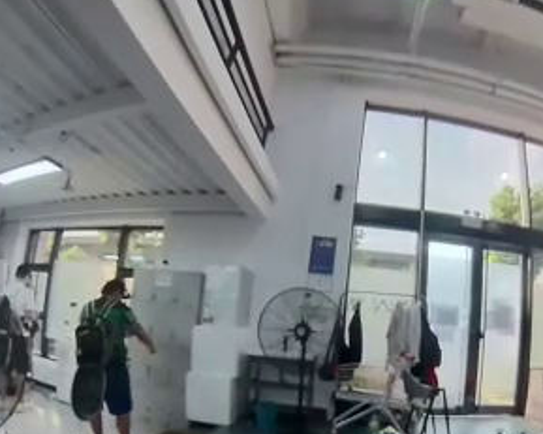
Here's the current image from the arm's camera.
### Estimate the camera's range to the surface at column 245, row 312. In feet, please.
10.4

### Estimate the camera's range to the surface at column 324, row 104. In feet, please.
13.6

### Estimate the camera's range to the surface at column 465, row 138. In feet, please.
12.3

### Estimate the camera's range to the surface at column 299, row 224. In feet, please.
11.6

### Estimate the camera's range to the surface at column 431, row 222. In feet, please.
11.0

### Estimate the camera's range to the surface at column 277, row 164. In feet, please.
12.8

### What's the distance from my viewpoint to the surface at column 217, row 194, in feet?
12.6

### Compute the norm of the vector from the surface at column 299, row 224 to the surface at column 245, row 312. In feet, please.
4.0

